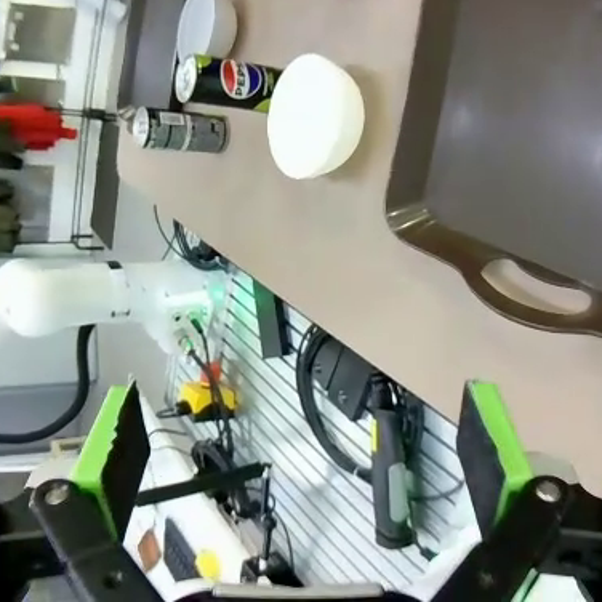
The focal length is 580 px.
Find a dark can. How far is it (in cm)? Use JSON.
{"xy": [207, 80], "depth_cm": 56.7}
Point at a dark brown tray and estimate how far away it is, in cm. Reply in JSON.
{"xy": [597, 109], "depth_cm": 32.4}
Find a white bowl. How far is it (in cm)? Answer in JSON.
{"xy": [207, 32], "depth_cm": 72.4}
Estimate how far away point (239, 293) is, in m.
1.000
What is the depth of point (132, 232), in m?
3.776
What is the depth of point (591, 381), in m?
0.329
